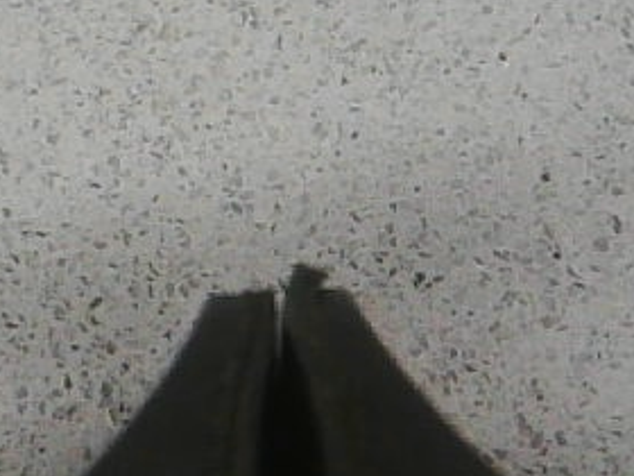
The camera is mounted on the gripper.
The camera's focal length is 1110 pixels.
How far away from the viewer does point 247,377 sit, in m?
~0.101 meters
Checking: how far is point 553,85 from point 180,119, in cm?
~9.6 centimeters
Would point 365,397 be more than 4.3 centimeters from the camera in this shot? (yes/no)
Yes
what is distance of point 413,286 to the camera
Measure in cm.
~27.2 centimeters
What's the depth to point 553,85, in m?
~0.285 meters
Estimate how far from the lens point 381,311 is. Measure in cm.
~27.1 centimeters
